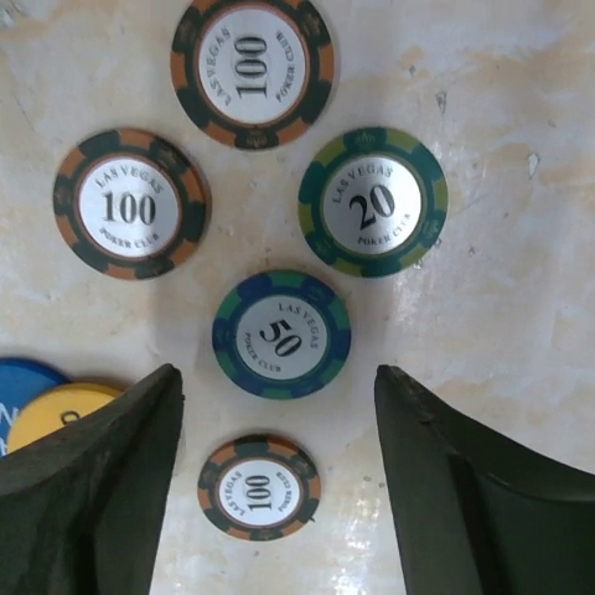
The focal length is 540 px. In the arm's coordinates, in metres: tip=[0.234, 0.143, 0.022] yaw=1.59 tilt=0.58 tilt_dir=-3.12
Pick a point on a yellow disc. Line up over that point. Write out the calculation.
Yellow disc: pixel (77, 399)
Spot straight below the gripper: (281, 360)
Gap right in the picture ≈ -0.059 m
Gap up in the picture ≈ -0.011 m
Picture right, in the arm's axes = (cos(yaw), sin(yaw)) = (cos(1.59), sin(1.59)) = (-0.019, 1.000)
Picture up, in the arm's axes = (-sin(yaw), cos(yaw)) = (-1.000, -0.019)
Move = gap right × picture right + gap up × picture up = -0.059 × (-0.019, 1.000) + (-0.011) × (-1.000, -0.019) = (0.012, -0.059) m
Target = tip + move = (0.234, 0.143) + (0.012, -0.059) = (0.246, 0.084) m
Distance to move = √(0.012² + (-0.059)²) = 0.060 m
Already lined up (within 0.02 m)? 0.060 ≥ 0.02, so no
